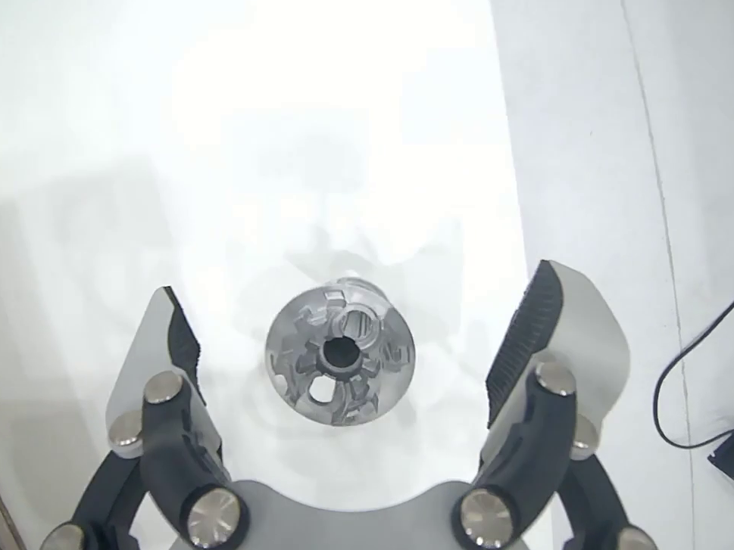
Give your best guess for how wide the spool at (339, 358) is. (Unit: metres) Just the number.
0.055
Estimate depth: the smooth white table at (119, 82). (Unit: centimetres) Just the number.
17.7
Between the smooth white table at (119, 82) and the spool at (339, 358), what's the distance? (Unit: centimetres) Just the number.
17.3
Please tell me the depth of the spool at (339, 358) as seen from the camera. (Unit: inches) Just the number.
5.4
